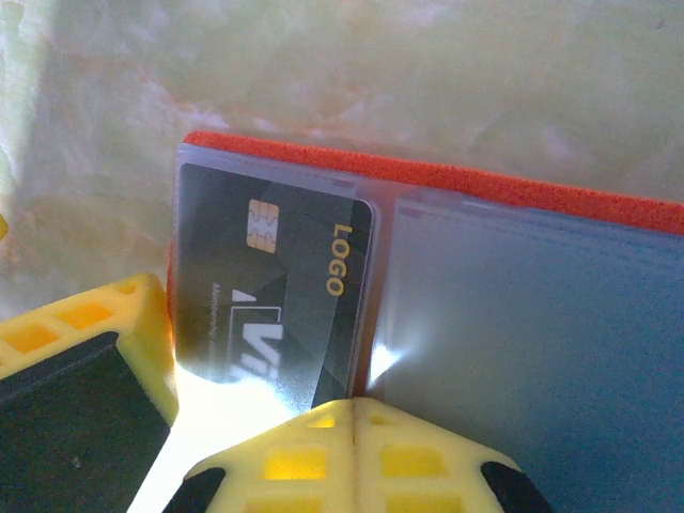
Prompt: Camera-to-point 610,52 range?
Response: about 6.6 centimeters

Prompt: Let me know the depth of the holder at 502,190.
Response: about 7.3 centimeters

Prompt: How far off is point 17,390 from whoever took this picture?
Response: about 7.1 centimeters

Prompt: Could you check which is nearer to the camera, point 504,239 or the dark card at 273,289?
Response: point 504,239

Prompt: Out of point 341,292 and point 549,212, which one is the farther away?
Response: point 341,292

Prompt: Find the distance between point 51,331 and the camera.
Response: about 8.9 centimeters

